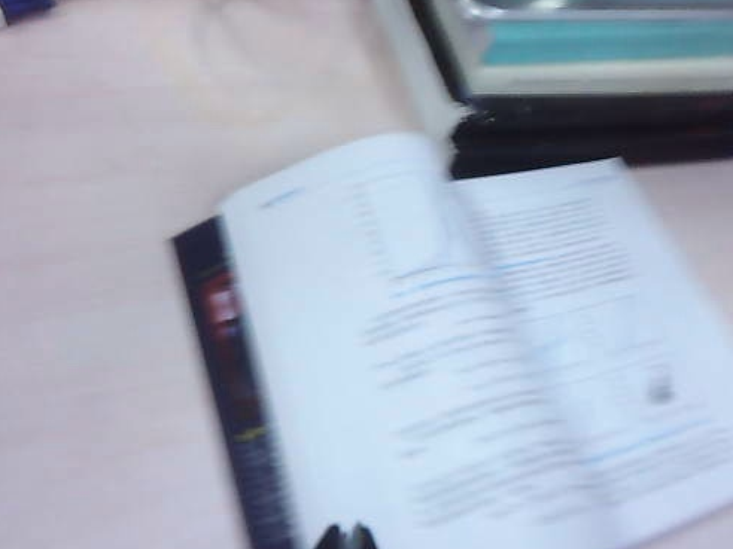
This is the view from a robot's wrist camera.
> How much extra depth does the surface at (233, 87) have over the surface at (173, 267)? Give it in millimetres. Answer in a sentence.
From the viewpoint, the surface at (233, 87) is farther than the surface at (173, 267) by approximately 91 mm.
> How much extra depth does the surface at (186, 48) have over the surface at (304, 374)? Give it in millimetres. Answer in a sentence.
From the viewpoint, the surface at (186, 48) is farther than the surface at (304, 374) by approximately 159 mm.
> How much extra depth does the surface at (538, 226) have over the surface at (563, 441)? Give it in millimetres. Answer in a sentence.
From the viewpoint, the surface at (538, 226) is farther than the surface at (563, 441) by approximately 135 mm.
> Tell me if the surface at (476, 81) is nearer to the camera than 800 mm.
Yes.
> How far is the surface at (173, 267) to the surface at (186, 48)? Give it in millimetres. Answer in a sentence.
The real-world distance between the surface at (173, 267) and the surface at (186, 48) is approximately 193 mm.
